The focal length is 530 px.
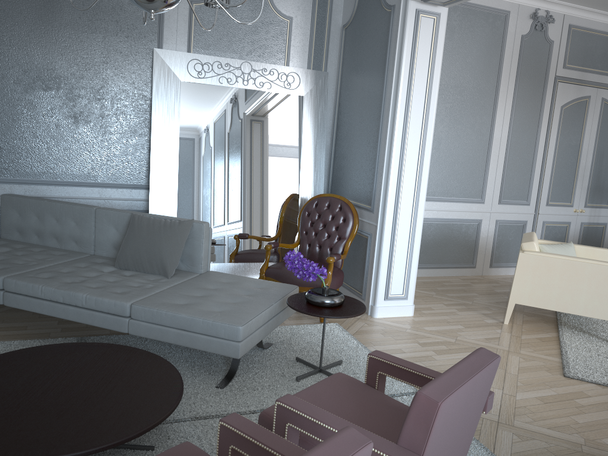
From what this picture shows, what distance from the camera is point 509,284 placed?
16.8 ft

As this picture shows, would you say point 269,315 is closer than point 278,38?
Yes

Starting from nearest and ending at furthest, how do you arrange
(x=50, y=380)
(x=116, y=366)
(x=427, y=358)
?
(x=50, y=380) < (x=116, y=366) < (x=427, y=358)

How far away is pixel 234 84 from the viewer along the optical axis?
13.4ft

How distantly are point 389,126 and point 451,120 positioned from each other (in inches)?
61.7

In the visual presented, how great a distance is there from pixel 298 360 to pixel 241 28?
103 inches

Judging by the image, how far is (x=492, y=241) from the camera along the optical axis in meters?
5.38

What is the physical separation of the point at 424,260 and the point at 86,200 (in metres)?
3.08

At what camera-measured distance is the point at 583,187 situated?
225 inches

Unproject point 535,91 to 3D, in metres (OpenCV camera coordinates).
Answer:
(2.31, -1.27, 5.25)

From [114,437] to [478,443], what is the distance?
1476 mm

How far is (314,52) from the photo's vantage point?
4.35 meters

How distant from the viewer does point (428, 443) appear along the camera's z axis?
1301mm

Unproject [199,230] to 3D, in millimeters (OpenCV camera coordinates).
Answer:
(-630, 71, 3167)

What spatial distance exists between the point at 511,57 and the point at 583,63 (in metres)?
0.93

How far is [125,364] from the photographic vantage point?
2.18m

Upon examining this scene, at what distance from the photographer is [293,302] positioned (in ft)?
8.84

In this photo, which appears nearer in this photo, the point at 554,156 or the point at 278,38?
the point at 278,38

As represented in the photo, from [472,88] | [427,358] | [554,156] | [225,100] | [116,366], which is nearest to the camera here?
[116,366]

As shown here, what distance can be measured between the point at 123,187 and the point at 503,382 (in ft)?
9.55

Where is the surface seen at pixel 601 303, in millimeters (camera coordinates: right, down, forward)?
(2054, 583, 3639)

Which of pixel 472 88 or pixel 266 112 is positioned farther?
pixel 472 88

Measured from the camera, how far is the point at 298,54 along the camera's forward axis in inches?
169
